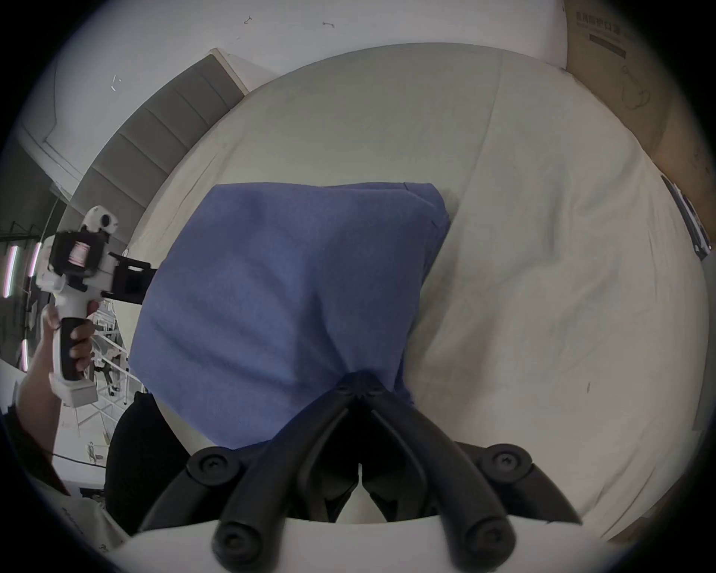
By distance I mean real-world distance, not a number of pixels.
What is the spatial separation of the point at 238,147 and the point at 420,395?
1.465ft

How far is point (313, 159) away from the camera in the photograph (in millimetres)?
193

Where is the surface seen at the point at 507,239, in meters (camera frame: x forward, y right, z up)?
(0.111, 0.095, 0.030)

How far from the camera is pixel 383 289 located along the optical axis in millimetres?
116

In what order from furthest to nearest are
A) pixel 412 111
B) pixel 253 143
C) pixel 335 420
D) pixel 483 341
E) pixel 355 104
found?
pixel 253 143, pixel 355 104, pixel 412 111, pixel 483 341, pixel 335 420

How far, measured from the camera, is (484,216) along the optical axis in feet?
0.396

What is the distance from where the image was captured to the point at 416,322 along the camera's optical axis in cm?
11.6

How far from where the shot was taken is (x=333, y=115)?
22.5cm

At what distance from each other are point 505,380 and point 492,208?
0.109m

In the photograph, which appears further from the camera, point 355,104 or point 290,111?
point 290,111

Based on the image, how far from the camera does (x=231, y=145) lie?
1.052ft

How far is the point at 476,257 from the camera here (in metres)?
0.115

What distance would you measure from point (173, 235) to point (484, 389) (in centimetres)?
44.0

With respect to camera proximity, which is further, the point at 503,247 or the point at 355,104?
the point at 355,104

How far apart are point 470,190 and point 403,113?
5.60 inches

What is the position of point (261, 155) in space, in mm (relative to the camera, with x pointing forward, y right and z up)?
(241, -136, 185)

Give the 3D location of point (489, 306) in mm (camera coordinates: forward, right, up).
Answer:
(104, 74, -11)

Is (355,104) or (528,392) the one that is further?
(355,104)

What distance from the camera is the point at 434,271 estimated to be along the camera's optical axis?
0.121 m

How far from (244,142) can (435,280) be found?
405mm

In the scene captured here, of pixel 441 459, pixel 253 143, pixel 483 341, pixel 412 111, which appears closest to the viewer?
pixel 441 459

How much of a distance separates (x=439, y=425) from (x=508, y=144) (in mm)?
230

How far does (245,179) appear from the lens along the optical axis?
22.6 centimetres
